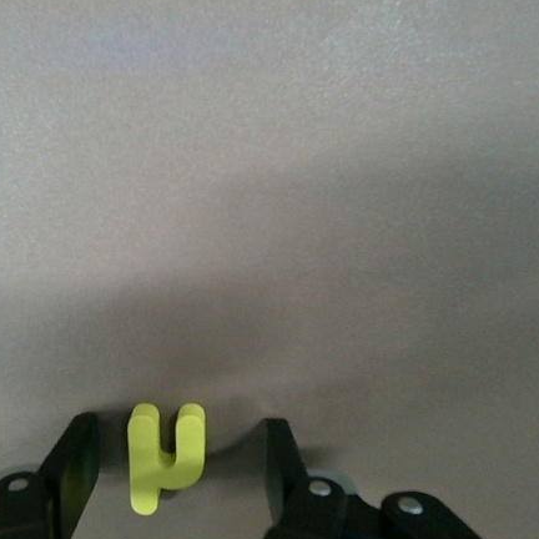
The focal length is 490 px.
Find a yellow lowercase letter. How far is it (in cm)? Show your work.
Position in the image: (167, 458)
Opposite edges: (129, 459), (205, 459)
Apparent size = 205 − 129 = 76 px
Physical size ≈ 2.3 cm
Distance = focal length × physical size / apparent size = 490 × 2.3 / 76 = 14.8 cm
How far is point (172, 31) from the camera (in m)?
0.13
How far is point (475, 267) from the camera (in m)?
0.14
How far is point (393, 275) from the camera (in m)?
0.14
